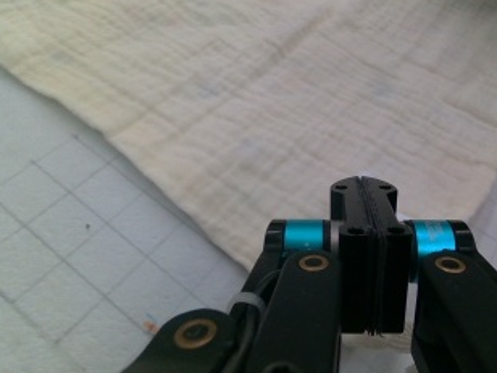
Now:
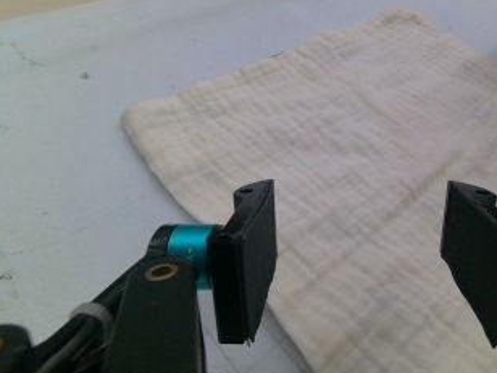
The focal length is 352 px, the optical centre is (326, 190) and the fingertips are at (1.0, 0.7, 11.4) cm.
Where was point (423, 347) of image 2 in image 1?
[287, 175]
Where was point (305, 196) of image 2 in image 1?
[168, 64]
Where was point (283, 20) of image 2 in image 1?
out of view
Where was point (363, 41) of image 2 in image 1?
out of view
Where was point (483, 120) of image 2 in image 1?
out of view
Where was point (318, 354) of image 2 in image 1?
[177, 187]
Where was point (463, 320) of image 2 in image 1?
[328, 149]
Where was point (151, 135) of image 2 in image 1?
out of view
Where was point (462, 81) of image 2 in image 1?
out of view
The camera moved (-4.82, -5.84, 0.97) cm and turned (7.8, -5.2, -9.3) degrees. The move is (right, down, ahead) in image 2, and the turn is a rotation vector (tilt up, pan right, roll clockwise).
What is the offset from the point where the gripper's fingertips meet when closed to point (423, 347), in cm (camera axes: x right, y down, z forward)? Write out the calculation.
In image 1: (287, 175)
Lens distortion: small
With the camera's turn undone = (287, 175) rotated by (-7.8, 5.2, 9.3) degrees = (318, 219)
Disparity in y = 219 - 347 = -128 px
Pixels from centre = 219 - 190 = 29 px
Depth = (focal length · move down - pixels from centre · move ahead) / disparity = (352 · (-5.84) - 29 · 0.97) / (-128) = (-2055.68 - 28.13) / (-128) = -2083.81 / (-128) = 16.3 cm
Right of the camera = (x - centre x) · depth / focal length = (423 - 326) · 16.3 / 352 = 4.5 cm
Down from the camera = (y - centre y) · depth / focal length = (347 - 190) · 16.3 / 352 = 7.3 cm
From the fingertips = (right, down, depth) - fingertips = (4.5, 7.3, 16.3) - (1.0, 0.7, 11.4) = (3.5, 6.6, 4.9) cm
Would the fingertips close on that exact spot? no
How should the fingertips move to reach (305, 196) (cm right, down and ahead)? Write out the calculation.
In image 1: (168, 64)
Lens distortion: small
With the camera's turn undone = (168, 64) rotated by (-7.8, 5.2, 9.3) degrees = (227, 99)
Disparity in y = 99 - 196 = -97 px
Pixels from centre = 99 - 190 = -91 px
Depth = (focal length · move down - pixels from centre · move ahead) / disparity = (352 · (-5.84) - (-91) · 0.97) / (-97) = (-2055.68 - (-88.27)) / (-97) = -1967.41 / (-97) = 20.3 cm
Right of the camera = (x - centre x) · depth / focal length = (305 - 326) · 20.3 / 352 = -1.2 cm
Down from the camera = (y - centre y) · depth / focal length = (196 - 190) · 20.3 / 352 = 0.3 cm
From the fingertips = (right, down, depth) - fingertips = (-1.2, 0.3, 20.3) - (1.0, 0.7, 11.4) = (-2.2, -0.4, 8.9) cm
Would the fingertips close on that exact spot? no
